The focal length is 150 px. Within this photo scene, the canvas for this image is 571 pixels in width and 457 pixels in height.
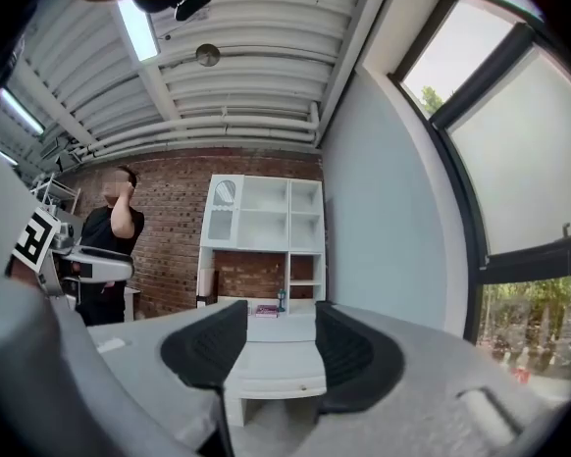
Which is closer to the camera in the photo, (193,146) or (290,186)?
(290,186)

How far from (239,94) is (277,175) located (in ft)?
3.581

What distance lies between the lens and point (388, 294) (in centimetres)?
66.7

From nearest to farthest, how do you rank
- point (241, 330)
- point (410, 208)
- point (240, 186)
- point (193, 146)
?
point (241, 330) → point (410, 208) → point (240, 186) → point (193, 146)

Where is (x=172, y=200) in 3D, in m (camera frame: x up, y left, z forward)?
(0.322, 1.311, 1.443)

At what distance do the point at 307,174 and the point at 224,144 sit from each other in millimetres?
1152

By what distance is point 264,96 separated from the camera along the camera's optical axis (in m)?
1.395

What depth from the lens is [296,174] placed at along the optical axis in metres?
1.737

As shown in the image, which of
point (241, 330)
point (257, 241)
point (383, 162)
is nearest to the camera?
point (241, 330)

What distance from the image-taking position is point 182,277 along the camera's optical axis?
1281 millimetres

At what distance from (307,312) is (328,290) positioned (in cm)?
38.7

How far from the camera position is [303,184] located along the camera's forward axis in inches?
53.96

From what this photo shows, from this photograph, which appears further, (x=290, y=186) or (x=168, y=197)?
(x=168, y=197)

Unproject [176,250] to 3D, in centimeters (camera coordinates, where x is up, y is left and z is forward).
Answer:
(-23.6, 114.7, 133.1)

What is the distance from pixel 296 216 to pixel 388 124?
0.977 meters

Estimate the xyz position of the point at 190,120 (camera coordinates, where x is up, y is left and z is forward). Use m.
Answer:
(1.174, 1.017, 1.211)

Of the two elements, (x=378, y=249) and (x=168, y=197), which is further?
(x=168, y=197)

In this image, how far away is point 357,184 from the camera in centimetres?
104.8

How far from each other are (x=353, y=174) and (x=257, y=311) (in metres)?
1.330

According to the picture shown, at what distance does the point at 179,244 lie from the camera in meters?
1.350

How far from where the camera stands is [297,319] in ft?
3.254

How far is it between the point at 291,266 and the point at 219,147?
1.731 metres

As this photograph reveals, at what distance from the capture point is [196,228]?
4.647 ft
